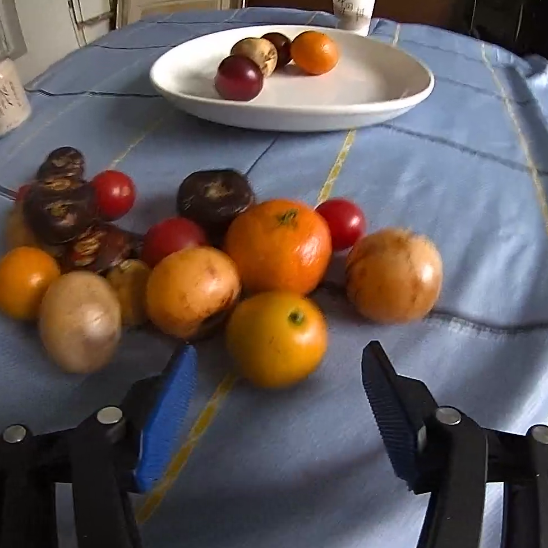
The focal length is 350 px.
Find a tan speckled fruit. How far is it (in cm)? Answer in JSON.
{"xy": [392, 269], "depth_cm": 13.2}
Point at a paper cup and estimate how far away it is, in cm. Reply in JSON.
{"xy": [351, 0], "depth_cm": 40.1}
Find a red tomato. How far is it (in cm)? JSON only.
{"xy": [115, 188], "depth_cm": 18.0}
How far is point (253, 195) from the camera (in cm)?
17.9
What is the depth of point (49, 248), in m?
0.149
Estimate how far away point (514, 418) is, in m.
0.107
